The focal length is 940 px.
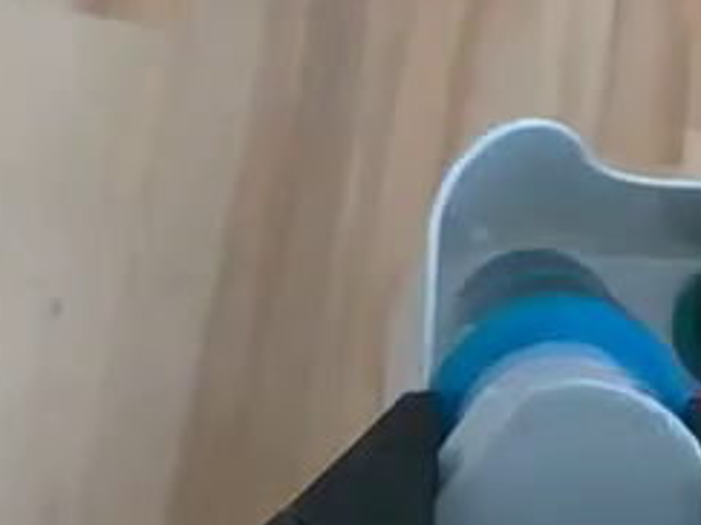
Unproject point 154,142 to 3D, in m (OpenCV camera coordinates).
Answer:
(-0.045, -0.028, 0.232)

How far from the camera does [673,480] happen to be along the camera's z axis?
0.272 ft

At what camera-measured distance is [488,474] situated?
0.085 meters

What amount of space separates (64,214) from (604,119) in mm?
139

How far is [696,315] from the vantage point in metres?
0.207

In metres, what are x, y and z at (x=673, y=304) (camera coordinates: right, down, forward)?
(0.078, 0.010, 0.217)

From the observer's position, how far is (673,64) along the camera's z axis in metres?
0.259

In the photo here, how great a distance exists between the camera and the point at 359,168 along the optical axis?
238mm

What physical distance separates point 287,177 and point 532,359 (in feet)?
0.470

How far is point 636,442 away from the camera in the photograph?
8.3cm

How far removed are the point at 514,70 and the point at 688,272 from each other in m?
0.073

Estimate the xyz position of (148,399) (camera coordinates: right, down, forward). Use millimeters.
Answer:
(-45, 31, 219)

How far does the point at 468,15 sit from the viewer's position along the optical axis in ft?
0.824

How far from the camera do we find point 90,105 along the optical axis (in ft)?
0.758

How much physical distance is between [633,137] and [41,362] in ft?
0.526

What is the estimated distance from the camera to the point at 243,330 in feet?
0.741

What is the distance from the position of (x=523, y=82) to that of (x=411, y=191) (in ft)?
0.147

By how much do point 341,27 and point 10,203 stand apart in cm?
9.0
